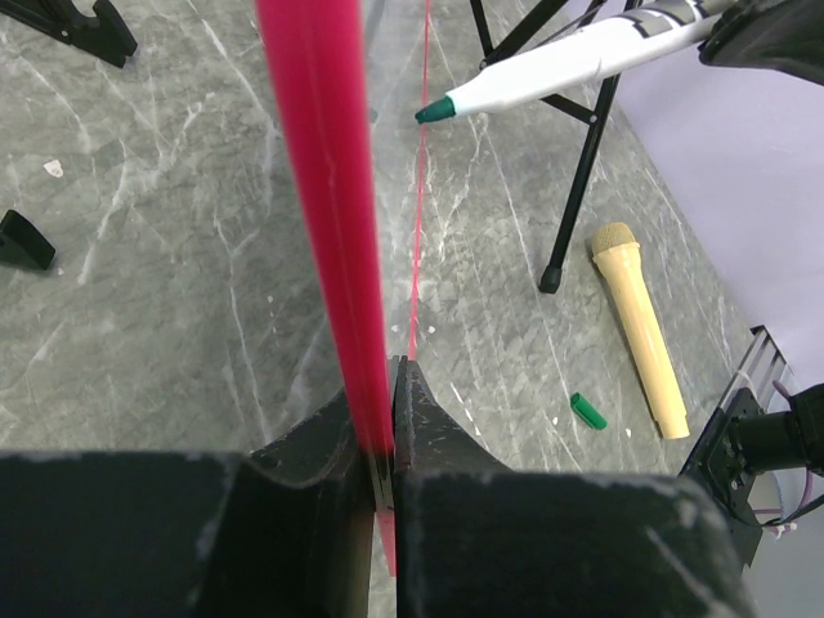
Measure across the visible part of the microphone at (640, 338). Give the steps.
True span: about 22.8 cm
Edge pixels: (609, 225), (668, 437)
Span in the image = sqrt((668 - 609)^2 + (437 - 225)^2) = 220 px
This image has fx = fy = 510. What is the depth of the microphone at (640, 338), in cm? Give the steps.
Depth = focal length * true span / span in the image = 510 * 22.8 / 220 = 52.9 cm
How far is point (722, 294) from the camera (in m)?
0.76
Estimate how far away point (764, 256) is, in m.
0.76
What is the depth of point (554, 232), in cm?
54.2
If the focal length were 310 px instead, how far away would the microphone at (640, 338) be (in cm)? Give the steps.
Depth = focal length * true span / span in the image = 310 * 22.8 / 220 = 32.1 cm
